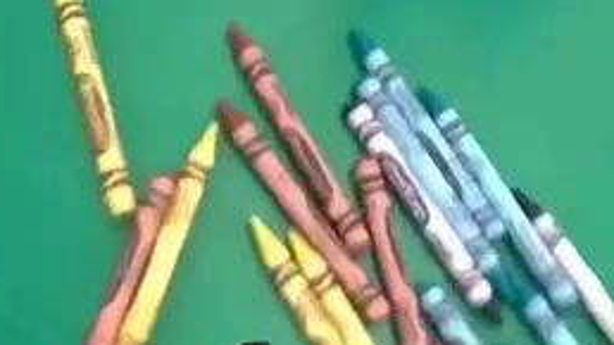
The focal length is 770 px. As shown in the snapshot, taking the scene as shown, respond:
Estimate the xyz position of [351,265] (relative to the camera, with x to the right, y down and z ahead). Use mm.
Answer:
(14, 31, 253)

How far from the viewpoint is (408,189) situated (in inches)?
10.50

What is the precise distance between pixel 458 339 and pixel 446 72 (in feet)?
0.325

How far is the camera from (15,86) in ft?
0.846

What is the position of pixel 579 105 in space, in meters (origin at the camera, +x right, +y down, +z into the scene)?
(0.102, -0.024, 0.298)

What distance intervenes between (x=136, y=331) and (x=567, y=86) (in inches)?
7.22

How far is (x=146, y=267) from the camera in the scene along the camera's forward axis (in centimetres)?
24.1

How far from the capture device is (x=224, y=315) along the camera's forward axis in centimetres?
24.7

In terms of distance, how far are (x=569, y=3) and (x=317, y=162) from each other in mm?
126

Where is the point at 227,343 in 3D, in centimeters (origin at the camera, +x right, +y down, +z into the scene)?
(-2.6, 5.5, 24.4)

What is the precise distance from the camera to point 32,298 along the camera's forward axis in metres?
0.236

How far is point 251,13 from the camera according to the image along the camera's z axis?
0.283 m

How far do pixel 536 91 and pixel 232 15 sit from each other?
116mm

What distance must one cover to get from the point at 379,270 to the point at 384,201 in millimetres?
23

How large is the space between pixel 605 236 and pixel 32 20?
216 millimetres

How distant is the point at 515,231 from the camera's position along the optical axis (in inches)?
10.62

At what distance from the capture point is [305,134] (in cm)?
26.4

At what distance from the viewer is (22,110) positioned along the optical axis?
0.256m
